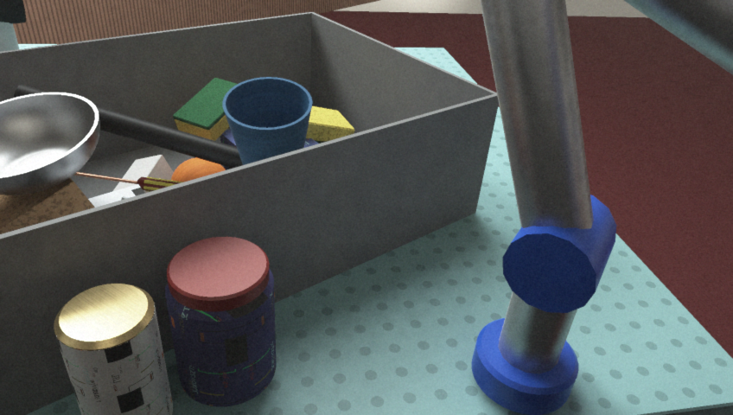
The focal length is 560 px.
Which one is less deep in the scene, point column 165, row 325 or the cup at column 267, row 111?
Point column 165, row 325

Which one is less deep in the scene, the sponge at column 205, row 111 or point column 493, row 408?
Point column 493, row 408

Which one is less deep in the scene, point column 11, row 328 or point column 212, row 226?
Point column 11, row 328

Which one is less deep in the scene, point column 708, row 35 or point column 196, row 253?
Point column 708, row 35

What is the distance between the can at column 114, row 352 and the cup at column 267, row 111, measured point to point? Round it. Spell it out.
Thirty-one centimetres

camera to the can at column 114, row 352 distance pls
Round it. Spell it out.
Thirty-eight centimetres

